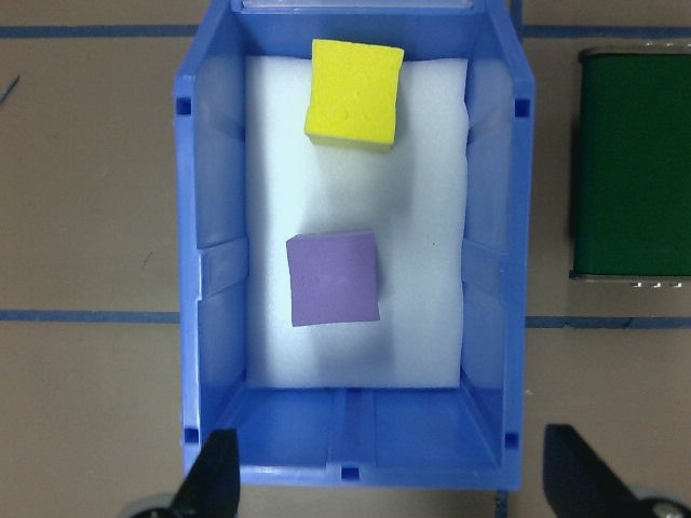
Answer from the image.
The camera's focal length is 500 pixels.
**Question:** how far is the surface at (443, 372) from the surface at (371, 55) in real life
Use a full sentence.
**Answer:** The straight-line distance between the surface at (371, 55) and the surface at (443, 372) is 24.0 cm.

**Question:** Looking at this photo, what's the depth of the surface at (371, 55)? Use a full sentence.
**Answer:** The surface at (371, 55) lies at roughly 31.6 cm from the camera.

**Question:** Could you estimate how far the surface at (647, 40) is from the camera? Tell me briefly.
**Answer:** The scene depth at the surface at (647, 40) is 39.8 cm.

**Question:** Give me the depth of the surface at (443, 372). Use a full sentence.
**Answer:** The distance between the lens and the surface at (443, 372) is 39.4 cm.

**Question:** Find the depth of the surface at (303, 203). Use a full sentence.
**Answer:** From where the picture was taken, the surface at (303, 203) is about 38.6 cm away.

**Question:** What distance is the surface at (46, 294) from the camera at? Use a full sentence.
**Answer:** The surface at (46, 294) appears at a camera distance of 43.5 cm.

